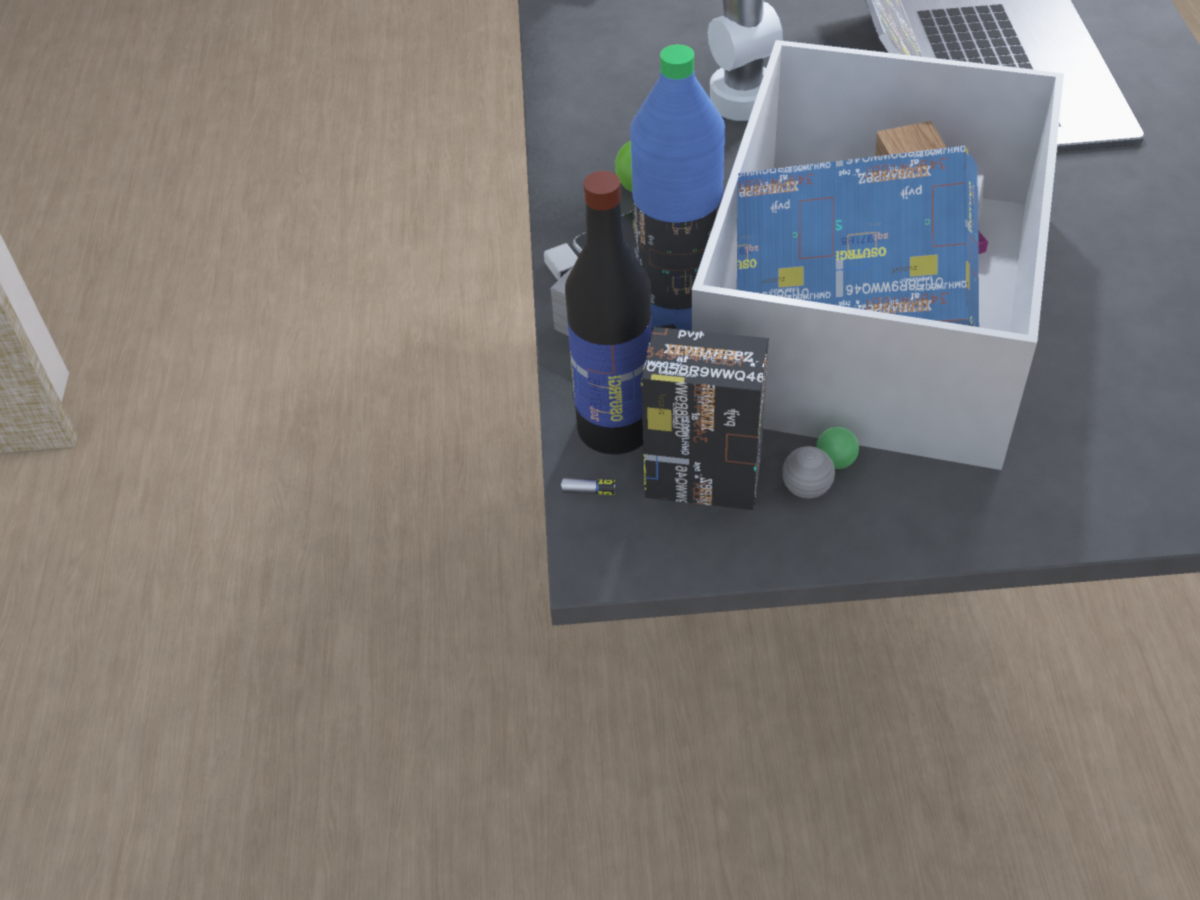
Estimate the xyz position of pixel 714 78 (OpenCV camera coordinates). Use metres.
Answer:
(0.139, -0.451, 1.660)

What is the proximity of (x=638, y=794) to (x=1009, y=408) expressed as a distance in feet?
3.171

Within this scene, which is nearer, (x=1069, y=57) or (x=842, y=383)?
(x=842, y=383)

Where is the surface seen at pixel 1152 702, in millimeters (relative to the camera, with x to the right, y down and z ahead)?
(820, 375, 2030)

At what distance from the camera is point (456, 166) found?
2934 millimetres

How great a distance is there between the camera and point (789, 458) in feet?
4.139

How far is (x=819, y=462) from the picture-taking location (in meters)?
1.248

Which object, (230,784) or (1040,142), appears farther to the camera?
(230,784)

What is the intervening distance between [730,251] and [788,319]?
0.169 metres

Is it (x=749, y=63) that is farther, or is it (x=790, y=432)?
(x=749, y=63)

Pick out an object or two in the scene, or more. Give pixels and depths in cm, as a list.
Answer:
- battery (588,486): 128.5 cm
- bottle (675,184): 127.3 cm

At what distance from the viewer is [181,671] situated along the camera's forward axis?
2.142 metres

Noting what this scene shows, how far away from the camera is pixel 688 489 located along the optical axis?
126.7 centimetres

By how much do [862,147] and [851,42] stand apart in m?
0.290

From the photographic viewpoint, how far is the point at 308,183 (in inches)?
114.93

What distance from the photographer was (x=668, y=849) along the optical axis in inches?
75.42

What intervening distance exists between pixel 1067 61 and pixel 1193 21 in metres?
1.746

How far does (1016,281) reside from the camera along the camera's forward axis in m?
1.443
